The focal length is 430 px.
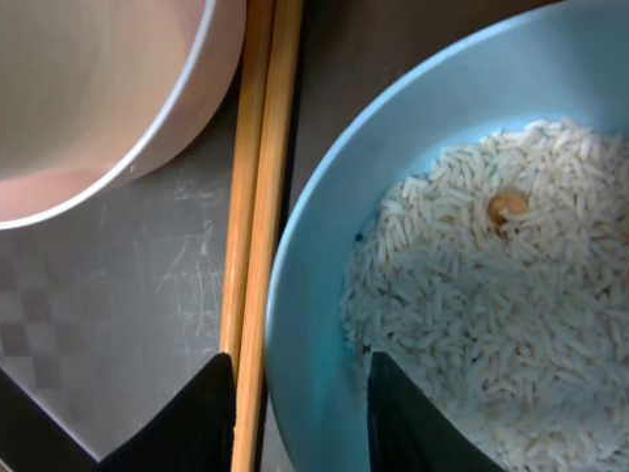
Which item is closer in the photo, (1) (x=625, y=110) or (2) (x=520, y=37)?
(2) (x=520, y=37)

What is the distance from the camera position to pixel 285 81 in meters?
0.120

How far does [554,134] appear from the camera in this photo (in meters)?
0.110

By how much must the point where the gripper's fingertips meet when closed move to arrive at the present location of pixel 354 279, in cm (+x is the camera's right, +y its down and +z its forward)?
(1.5, -2.2, 2.3)

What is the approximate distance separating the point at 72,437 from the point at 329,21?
0.543 ft

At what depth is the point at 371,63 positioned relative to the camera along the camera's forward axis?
119mm

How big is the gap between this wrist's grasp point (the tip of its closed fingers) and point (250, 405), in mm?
46

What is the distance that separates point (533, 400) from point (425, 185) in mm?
68

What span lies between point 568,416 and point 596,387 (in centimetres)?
1.1

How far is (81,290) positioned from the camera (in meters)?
0.142

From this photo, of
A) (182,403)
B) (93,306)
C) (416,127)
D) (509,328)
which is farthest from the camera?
(93,306)

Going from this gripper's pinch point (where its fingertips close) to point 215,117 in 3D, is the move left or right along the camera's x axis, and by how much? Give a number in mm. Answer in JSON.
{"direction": "left", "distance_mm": 26}

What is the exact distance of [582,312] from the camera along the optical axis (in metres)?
0.117

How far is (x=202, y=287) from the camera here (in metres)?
0.135

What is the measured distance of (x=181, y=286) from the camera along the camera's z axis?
136 mm

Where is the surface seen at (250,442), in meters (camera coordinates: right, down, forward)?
(-0.020, 0.066, 0.135)

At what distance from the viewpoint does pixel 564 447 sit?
0.398ft

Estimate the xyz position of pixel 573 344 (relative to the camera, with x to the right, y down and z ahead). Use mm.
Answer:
(70, 29, 118)

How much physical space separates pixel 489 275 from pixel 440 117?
4.9 centimetres

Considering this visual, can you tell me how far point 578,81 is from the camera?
0.303 feet

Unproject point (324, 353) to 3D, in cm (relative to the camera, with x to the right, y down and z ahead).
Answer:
(0.2, 3.0, 10.8)

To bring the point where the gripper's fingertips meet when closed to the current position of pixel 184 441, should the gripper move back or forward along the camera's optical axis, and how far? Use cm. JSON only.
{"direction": "back", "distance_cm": 3.6}

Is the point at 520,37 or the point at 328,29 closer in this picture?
the point at 520,37

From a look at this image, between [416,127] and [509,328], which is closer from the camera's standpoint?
[416,127]

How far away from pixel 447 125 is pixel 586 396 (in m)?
0.084

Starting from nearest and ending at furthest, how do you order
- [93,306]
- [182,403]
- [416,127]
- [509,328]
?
[182,403] < [416,127] < [509,328] < [93,306]
